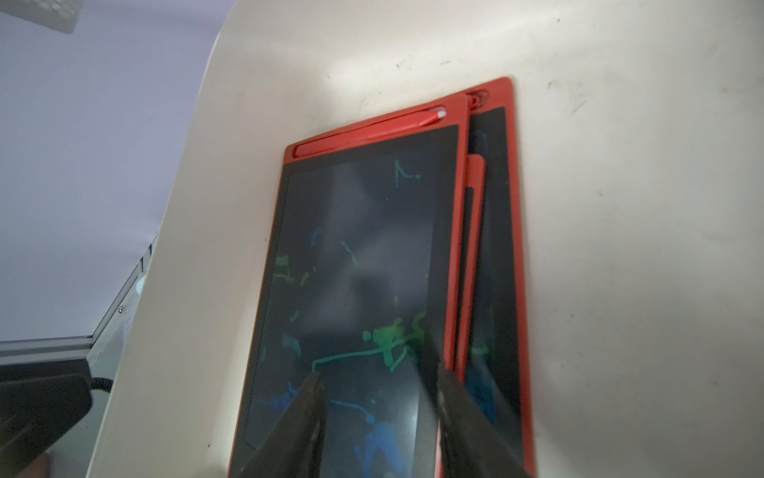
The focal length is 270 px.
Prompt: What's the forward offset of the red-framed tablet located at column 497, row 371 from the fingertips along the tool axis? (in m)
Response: Looks like 0.010 m.

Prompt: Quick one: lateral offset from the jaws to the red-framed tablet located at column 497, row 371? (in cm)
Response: Close to 4.7 cm right.

